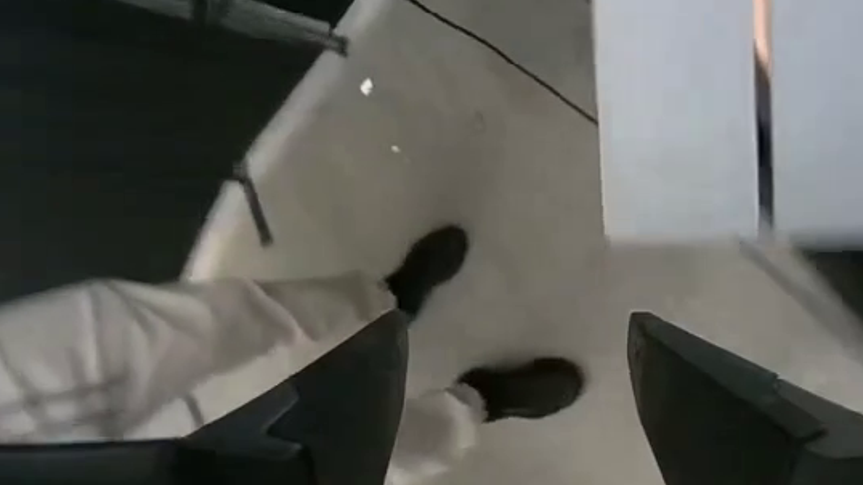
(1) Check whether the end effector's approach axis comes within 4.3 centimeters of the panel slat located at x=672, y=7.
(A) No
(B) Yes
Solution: A
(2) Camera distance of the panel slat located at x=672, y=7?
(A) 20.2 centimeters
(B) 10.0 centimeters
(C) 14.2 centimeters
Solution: C
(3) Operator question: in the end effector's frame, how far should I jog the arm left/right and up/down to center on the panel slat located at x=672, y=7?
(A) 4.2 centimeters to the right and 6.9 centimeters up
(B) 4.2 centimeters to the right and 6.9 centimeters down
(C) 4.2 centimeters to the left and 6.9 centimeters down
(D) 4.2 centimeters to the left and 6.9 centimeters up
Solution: A
